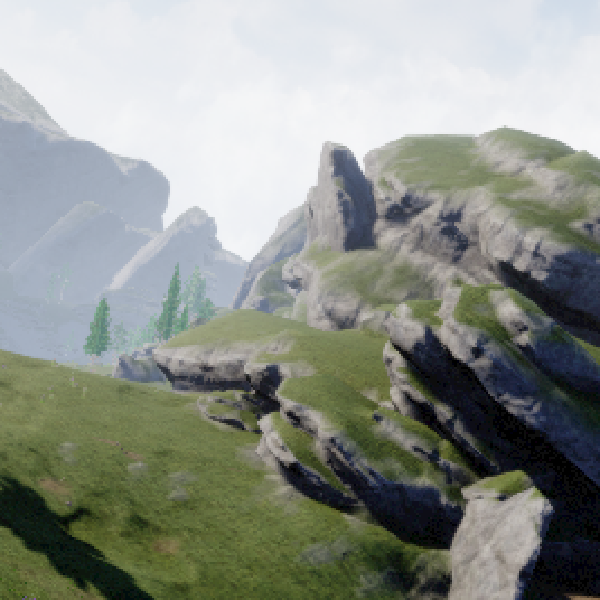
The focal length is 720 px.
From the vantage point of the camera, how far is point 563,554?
148 feet

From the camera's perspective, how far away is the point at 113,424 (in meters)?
49.9

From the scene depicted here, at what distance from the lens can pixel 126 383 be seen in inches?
2391

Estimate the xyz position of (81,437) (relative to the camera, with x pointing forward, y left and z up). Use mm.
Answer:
(45844, 14730, -9266)

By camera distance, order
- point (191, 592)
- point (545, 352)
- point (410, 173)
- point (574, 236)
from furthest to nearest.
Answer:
point (410, 173), point (574, 236), point (545, 352), point (191, 592)

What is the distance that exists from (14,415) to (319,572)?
23.2 meters

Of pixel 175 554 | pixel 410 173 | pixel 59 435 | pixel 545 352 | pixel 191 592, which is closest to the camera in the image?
pixel 191 592

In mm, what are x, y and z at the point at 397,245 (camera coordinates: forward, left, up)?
(81880, -9671, 5152)

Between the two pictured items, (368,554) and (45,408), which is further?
(45,408)

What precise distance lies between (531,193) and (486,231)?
6210 mm

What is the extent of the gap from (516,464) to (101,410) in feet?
95.0

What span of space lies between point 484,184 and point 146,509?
172 ft

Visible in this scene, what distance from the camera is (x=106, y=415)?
168 feet

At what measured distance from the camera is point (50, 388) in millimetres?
52538

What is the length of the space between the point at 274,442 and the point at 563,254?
3382cm

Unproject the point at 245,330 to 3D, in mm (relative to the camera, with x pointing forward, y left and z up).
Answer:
(68772, 5507, -3157)

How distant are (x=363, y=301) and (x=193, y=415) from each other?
86.9ft

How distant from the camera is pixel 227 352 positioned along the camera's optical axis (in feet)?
216

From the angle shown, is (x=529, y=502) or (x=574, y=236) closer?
(x=529, y=502)

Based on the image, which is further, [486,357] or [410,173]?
[410,173]

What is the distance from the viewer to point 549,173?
79.1 m

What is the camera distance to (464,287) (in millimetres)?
52526

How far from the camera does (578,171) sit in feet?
258
